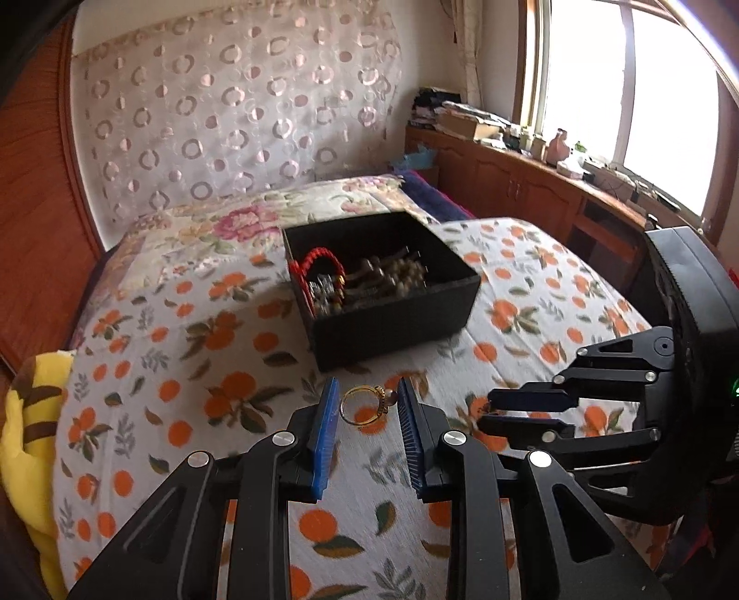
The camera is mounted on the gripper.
> Estimate the camera's range to the surface at (x=352, y=170). Answer in a sentence.
That's 195.5 cm.
> Along the viewing direction, how far away is the surface at (x=184, y=296)? Answer in a sentence.
It's 25.9 cm away.
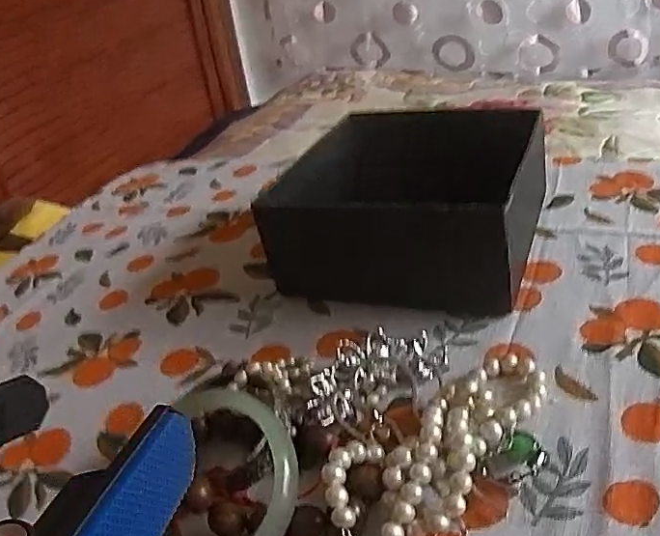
> Estimate the camera's range to the surface at (x=68, y=371). Answer in a sentence.
That's 30.3 cm.
> Along the viewing direction, how far away is the surface at (x=12, y=216)? Answer in a sentence.
It's 65.7 cm away.
